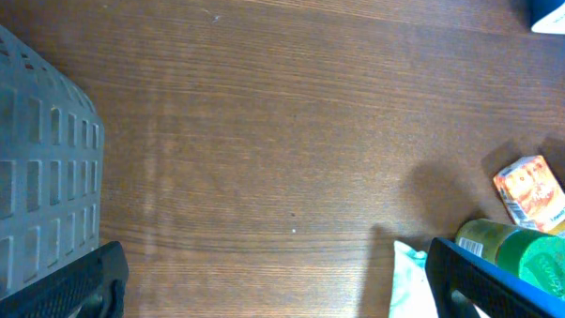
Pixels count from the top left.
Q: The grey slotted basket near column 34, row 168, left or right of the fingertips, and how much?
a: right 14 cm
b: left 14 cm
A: b
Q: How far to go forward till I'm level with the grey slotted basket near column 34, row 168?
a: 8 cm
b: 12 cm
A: a
